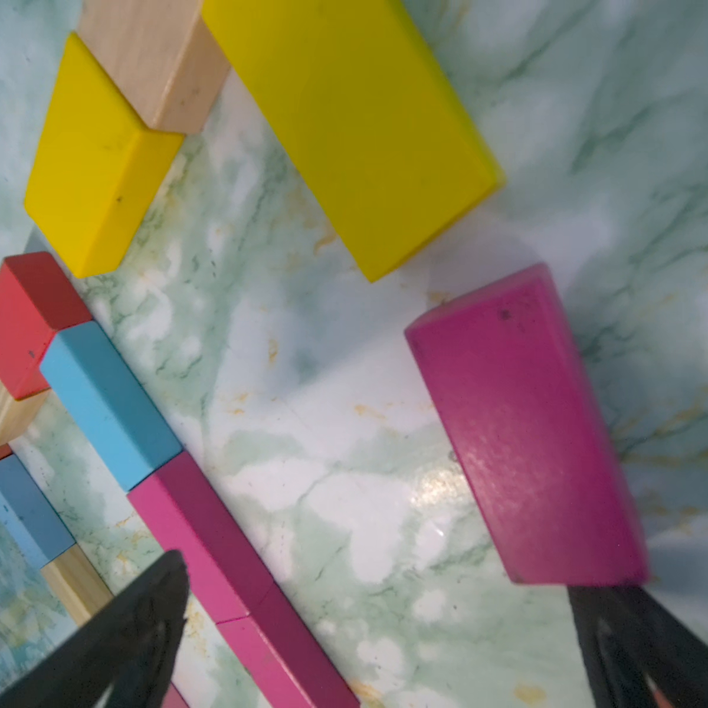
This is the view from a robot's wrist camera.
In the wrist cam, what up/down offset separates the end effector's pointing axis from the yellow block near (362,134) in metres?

up: 0.088 m

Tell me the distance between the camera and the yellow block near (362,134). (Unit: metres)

0.071 m

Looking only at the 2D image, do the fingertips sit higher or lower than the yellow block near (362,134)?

lower

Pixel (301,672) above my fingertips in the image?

no

